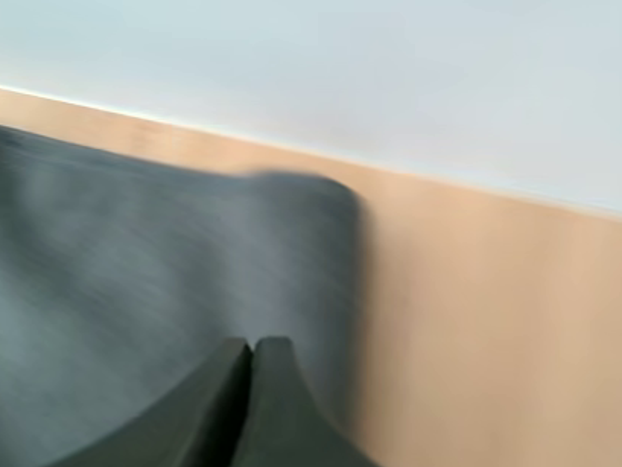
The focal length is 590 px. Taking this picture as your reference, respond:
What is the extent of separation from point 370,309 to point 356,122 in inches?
3.10

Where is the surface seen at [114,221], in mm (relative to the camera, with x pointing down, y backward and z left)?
(-6, -277, 91)

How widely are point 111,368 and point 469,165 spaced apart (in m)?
0.166

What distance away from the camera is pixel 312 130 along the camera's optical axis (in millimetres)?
264

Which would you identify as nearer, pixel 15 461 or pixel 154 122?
pixel 15 461

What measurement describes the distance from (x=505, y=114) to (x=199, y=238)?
13.8 cm

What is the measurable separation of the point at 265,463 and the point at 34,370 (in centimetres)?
21.2

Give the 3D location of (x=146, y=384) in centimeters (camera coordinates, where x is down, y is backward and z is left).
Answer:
(5.8, -23.2, 6.3)

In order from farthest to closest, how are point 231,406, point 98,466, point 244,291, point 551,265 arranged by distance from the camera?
point 244,291 → point 551,265 → point 231,406 → point 98,466

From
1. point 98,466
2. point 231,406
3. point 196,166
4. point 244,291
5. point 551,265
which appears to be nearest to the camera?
point 98,466

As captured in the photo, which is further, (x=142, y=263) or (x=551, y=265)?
(x=142, y=263)

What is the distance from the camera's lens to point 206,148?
0.939 feet

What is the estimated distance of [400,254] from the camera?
9.25 inches

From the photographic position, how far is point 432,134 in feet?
0.766

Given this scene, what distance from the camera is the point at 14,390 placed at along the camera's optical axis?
24.4cm

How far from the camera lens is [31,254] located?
0.277m

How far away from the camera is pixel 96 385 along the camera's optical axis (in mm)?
237

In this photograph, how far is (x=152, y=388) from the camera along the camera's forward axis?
0.756 ft

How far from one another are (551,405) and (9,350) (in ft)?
0.708

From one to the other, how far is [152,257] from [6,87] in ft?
0.559

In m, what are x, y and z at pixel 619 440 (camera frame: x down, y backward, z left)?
(0.065, -0.186, -0.098)

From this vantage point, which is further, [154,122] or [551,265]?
[154,122]

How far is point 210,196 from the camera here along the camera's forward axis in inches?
10.68
